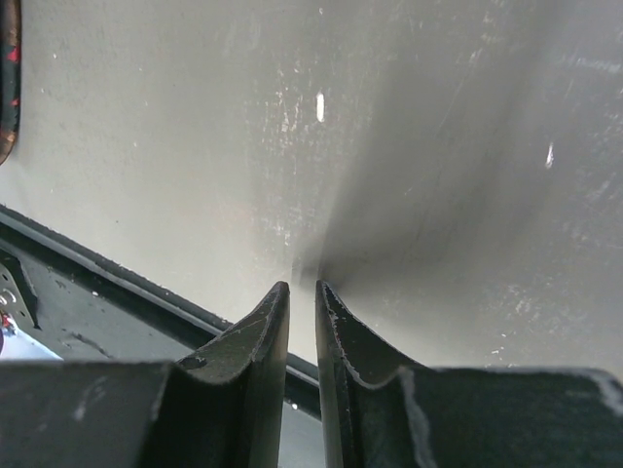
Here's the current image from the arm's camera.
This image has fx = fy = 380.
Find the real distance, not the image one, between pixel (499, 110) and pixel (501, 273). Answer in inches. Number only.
1.9

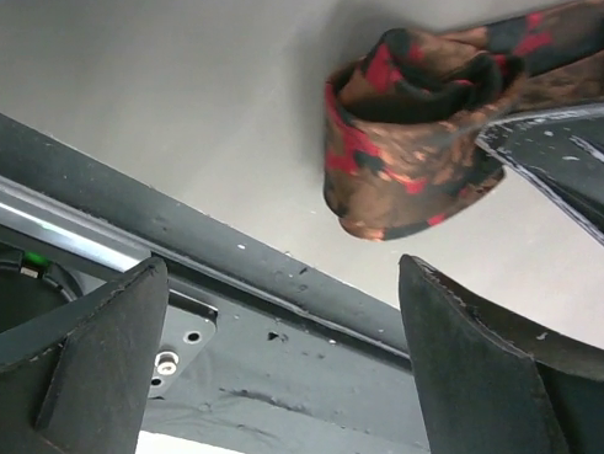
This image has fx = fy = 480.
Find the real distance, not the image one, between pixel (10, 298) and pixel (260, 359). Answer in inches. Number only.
6.0

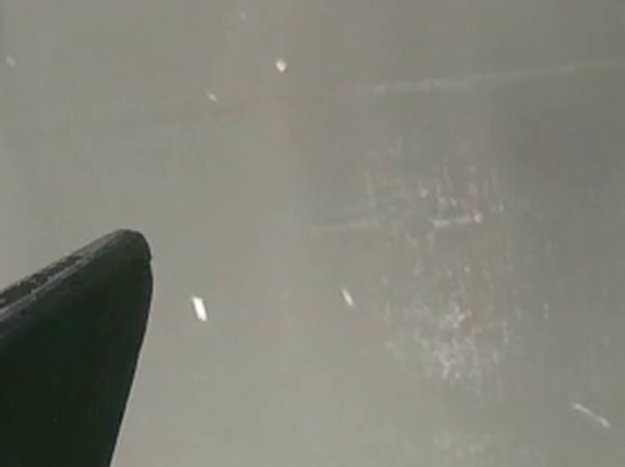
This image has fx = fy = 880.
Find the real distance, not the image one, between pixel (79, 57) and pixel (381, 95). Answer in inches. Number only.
5.0

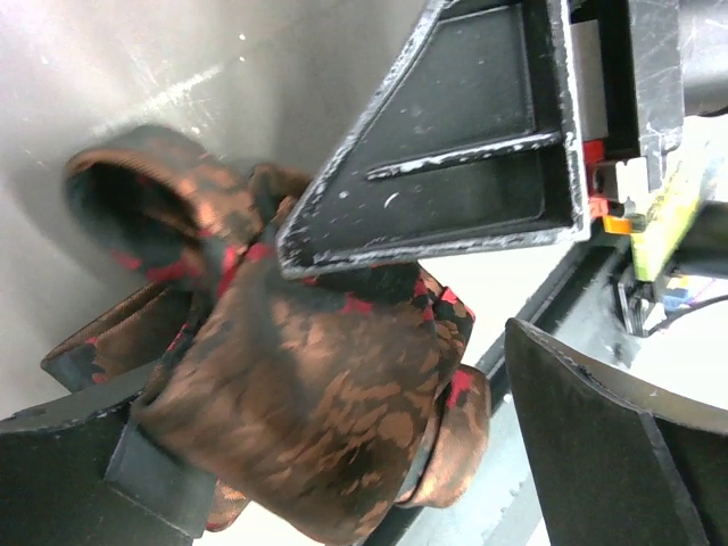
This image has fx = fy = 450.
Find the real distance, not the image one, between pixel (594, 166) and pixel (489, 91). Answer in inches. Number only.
1.3

